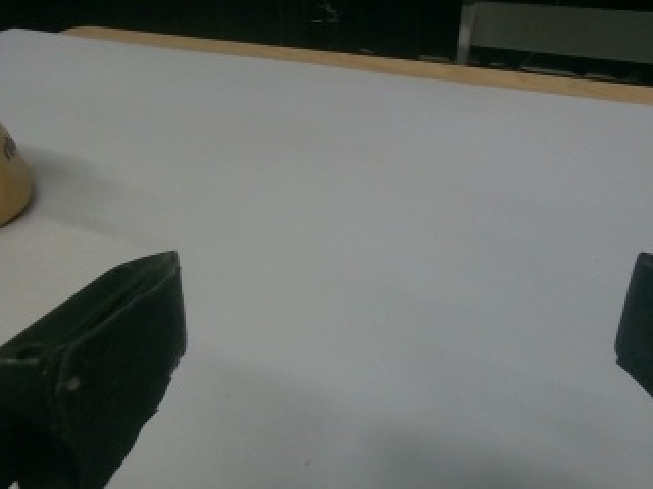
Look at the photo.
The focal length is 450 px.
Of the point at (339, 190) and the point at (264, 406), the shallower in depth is the point at (264, 406).
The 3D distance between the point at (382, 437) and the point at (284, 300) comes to 7.9 cm.
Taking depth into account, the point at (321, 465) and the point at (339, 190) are 16.6 cm apart.
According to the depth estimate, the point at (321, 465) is 15.4 cm from the camera.
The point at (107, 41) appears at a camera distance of 54.3 cm.
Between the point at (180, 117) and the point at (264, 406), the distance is 27.7 cm.
